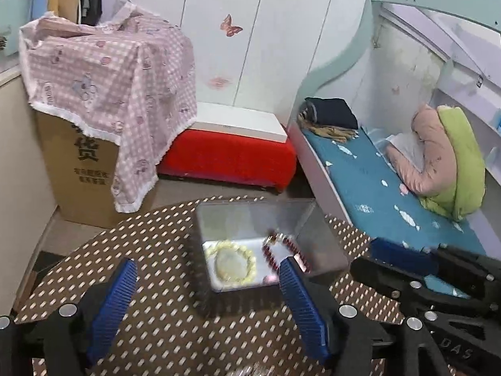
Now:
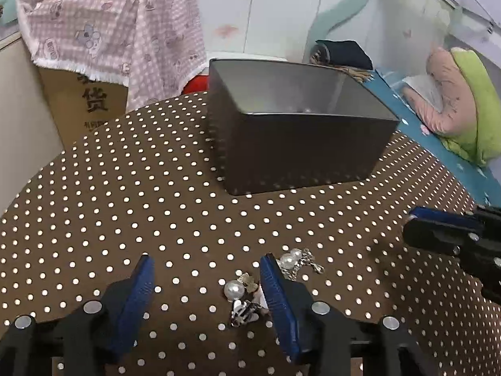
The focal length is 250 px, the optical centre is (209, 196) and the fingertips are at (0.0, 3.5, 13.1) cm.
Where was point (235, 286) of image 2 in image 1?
out of view
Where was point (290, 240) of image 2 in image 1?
[244, 355]
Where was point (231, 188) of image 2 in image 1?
[203, 314]
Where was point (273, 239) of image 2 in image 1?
[232, 354]
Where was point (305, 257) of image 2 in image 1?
[253, 371]
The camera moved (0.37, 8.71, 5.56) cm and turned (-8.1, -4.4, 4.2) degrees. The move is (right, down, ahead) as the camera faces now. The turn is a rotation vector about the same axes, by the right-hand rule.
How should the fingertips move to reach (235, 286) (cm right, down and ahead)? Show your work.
In image 1: out of view, so can't triangulate
Depth ≈ 12.9 cm
Right of the camera ≈ 1.4 cm
Down from the camera ≈ 4.8 cm
Offset = (right, down, depth) − fingertips = (1.4, 4.8, 12.9) − (0.0, 3.5, 13.1) = (1.4, 1.3, -0.2) cm
Between the fingers? maybe
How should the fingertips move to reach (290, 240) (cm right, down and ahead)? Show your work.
In image 1: (244, 355)
Lens distortion: too large to triangulate
Depth ≈ 15.9 cm
Right of the camera ≈ 5.4 cm
Down from the camera ≈ 2.9 cm
Offset = (right, down, depth) − fingertips = (5.4, 2.9, 15.9) − (0.0, 3.5, 13.1) = (5.4, -0.6, 2.8) cm
Between the fingers? no
